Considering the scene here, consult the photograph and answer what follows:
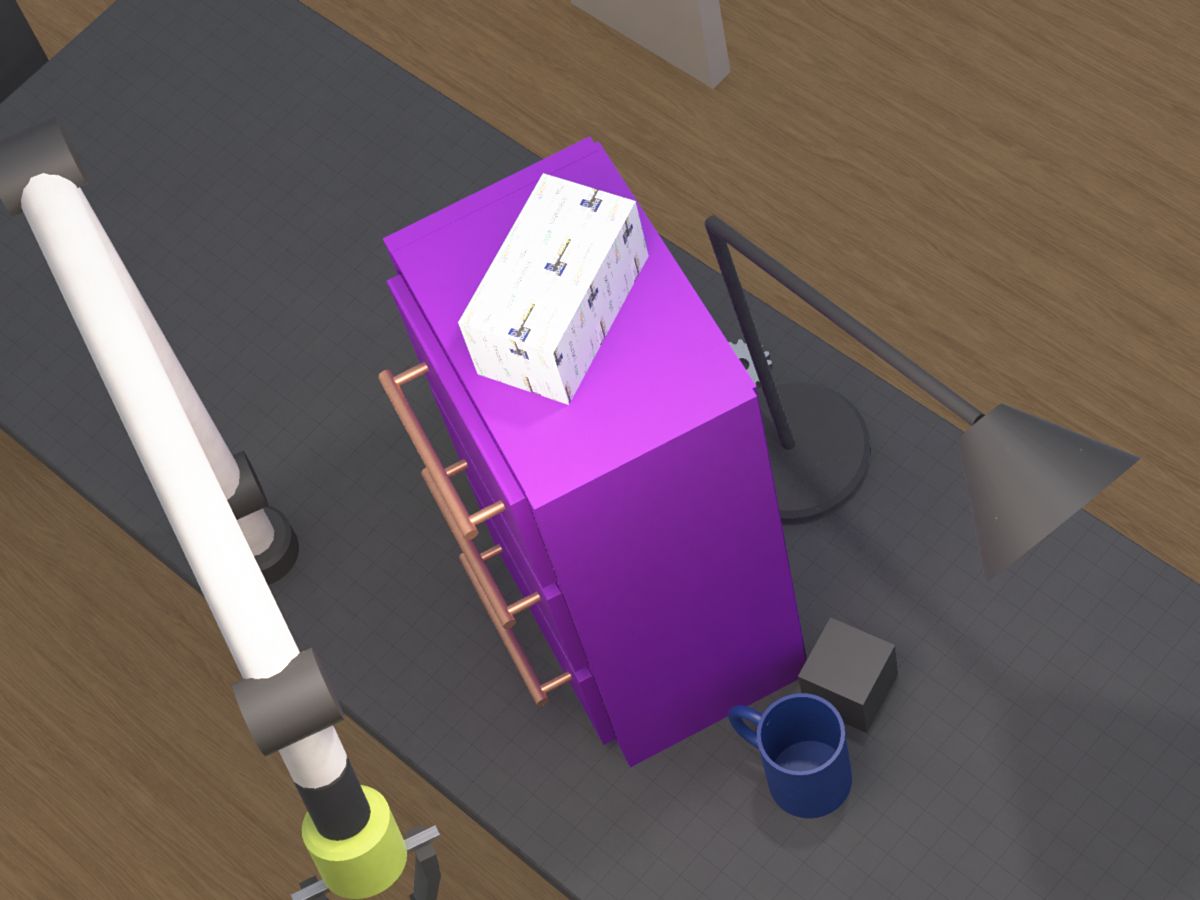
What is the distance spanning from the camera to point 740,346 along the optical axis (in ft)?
7.082

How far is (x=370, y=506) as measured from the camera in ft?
7.039

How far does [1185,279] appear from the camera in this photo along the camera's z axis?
3.164 metres

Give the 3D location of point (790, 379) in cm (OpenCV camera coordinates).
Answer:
(17.2, -6.4, 214.4)

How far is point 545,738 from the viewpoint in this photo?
2006mm

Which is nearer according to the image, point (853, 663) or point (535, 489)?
point (535, 489)

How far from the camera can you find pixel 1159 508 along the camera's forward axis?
3.003 m

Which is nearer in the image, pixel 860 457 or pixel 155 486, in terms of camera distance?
pixel 155 486

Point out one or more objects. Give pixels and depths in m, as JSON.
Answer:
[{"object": "box", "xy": [555, 288], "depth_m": 1.596}, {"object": "mug", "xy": [800, 747], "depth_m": 1.962}]

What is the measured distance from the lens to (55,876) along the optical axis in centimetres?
298.4

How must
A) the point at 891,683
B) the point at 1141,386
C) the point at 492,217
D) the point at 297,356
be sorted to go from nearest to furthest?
the point at 492,217 → the point at 891,683 → the point at 297,356 → the point at 1141,386

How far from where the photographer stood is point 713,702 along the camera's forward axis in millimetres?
1956

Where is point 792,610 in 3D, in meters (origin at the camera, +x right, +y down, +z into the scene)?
(0.153, 0.127, 1.890)

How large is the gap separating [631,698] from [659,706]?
4.3 cm

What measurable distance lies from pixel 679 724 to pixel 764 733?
91mm

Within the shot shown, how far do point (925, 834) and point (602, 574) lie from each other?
0.400 m

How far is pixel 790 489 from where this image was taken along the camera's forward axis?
2.068 metres

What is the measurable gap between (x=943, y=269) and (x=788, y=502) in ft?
4.072
